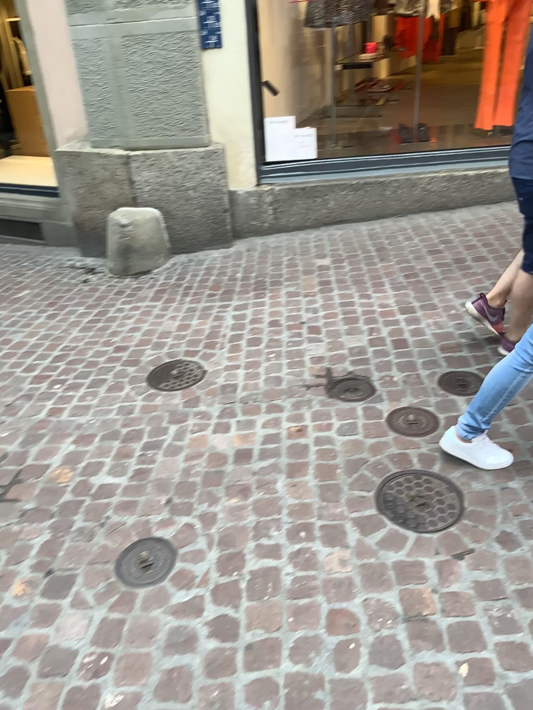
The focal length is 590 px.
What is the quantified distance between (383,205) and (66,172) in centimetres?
237

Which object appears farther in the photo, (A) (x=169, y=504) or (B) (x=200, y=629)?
(A) (x=169, y=504)

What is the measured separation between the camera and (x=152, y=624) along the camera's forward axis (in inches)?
68.3

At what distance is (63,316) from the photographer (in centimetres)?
375

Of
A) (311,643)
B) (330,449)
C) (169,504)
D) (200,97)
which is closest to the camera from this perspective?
(311,643)

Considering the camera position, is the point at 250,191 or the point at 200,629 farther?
the point at 250,191

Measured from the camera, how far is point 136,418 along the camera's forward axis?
2686mm

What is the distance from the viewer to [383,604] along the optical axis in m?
1.69

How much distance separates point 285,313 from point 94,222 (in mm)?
1998

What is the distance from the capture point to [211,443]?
8.07 ft

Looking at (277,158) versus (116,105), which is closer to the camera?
(116,105)

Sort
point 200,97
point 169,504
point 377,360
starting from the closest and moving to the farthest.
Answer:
point 169,504
point 377,360
point 200,97

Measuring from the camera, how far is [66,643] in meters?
1.71

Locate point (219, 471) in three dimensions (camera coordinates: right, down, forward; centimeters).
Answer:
(-18, 48, 230)

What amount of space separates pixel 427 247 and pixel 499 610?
2.75 meters

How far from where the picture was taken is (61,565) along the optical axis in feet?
6.49

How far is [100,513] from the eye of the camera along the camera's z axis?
85.7 inches

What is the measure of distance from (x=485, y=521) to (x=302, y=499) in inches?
24.2

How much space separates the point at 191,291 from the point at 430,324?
154cm

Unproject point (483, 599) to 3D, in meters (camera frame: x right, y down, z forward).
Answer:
(0.62, 0.72, 1.68)

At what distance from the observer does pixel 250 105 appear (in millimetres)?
4148

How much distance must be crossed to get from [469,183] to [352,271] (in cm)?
136

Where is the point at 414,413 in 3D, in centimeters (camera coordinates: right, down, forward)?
(62, 28, 247)
